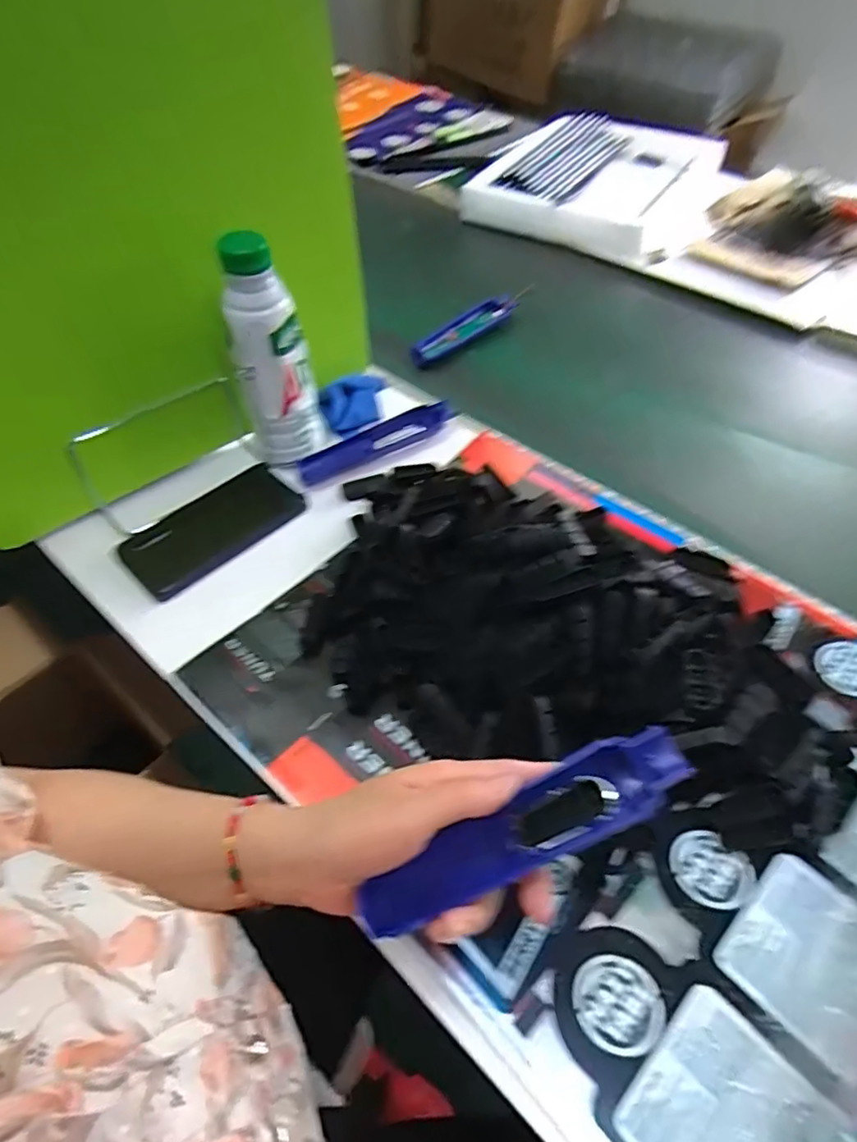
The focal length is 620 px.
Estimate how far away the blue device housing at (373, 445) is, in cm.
60.8
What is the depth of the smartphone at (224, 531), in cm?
54.2
